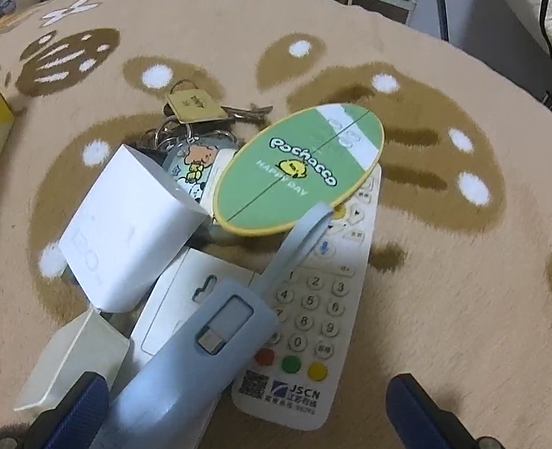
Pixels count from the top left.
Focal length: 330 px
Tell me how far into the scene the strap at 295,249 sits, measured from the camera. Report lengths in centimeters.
That's 12.5 cm.
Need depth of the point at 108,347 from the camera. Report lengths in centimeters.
Roughly 11.2 cm from the viewpoint.
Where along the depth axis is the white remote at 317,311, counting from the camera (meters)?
I'd estimate 0.136 m.
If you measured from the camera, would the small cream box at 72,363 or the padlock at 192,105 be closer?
The small cream box, by the look of it.
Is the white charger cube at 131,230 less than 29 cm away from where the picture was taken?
yes
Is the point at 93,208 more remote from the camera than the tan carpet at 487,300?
no
